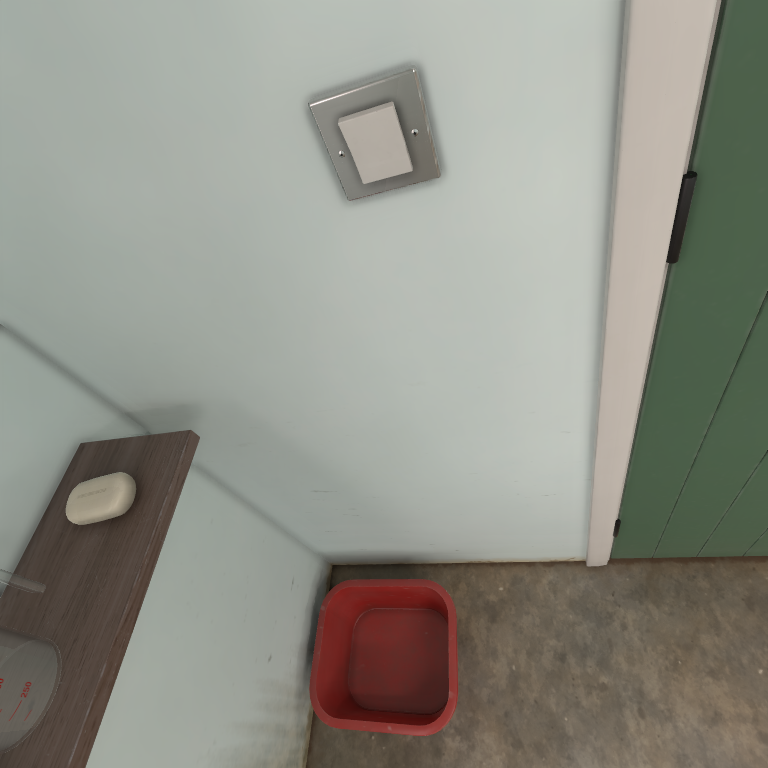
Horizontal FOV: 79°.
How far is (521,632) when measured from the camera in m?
1.177

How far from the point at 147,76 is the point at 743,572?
4.771 ft

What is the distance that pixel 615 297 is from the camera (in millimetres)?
477

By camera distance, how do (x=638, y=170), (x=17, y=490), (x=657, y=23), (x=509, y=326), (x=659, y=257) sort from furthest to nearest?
(x=17, y=490) > (x=509, y=326) > (x=659, y=257) > (x=638, y=170) > (x=657, y=23)

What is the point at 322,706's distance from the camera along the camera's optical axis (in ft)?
3.573

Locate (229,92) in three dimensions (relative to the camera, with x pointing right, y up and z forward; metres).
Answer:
(-0.119, 0.225, 0.358)

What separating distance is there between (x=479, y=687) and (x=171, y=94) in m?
1.304

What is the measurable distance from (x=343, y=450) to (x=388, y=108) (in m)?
0.581

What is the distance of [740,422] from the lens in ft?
2.193

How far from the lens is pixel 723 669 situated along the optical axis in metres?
1.018

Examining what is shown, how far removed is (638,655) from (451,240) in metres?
1.123

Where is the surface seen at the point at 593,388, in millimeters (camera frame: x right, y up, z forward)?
(282, -6, 625)

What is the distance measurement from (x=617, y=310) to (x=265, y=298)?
15.20 inches

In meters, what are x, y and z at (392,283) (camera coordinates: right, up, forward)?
(0.009, 0.109, 0.501)

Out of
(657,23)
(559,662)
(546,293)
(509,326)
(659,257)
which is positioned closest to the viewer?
(657,23)

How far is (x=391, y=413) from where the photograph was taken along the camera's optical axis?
28.00 inches

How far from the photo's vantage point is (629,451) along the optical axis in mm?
753

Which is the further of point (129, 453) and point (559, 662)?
point (559, 662)

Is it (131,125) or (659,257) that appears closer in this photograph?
(131,125)

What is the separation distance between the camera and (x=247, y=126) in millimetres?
378

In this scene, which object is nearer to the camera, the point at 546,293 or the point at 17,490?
the point at 546,293

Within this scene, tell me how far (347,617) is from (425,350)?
0.992 meters

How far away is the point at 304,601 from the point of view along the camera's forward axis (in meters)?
1.248
